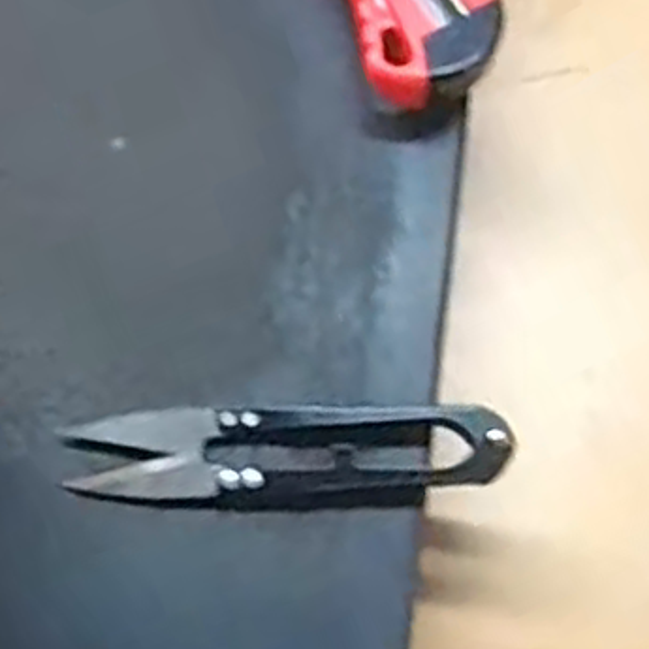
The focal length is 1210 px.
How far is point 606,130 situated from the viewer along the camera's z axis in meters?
0.359

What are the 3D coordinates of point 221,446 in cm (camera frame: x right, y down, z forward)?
(-2.4, 2.8, 27.8)

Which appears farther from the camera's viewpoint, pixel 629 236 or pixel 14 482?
pixel 629 236

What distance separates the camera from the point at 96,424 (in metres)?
0.276

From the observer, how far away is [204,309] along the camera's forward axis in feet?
0.965

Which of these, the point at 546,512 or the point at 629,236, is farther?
the point at 629,236

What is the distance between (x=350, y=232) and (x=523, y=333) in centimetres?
5.5

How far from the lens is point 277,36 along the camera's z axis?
1.069ft

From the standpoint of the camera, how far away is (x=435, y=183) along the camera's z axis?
317mm

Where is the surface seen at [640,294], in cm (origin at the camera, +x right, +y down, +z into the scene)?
(8.6, -0.8, 33.8)

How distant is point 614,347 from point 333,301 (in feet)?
0.270

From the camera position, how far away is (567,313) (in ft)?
1.084

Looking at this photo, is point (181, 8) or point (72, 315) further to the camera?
point (181, 8)

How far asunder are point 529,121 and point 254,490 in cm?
14.4

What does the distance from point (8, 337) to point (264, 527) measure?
0.251ft

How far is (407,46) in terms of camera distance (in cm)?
31.3

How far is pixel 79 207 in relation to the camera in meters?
0.306

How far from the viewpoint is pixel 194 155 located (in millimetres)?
314

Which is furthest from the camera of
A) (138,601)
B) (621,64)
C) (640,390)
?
(621,64)

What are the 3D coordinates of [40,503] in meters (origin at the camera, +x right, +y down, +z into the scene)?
(-0.064, 0.041, 0.270)

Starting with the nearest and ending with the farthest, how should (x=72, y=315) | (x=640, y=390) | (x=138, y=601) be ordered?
(x=138, y=601) → (x=72, y=315) → (x=640, y=390)

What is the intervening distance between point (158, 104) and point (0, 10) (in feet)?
0.173

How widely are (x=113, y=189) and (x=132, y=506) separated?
86 millimetres
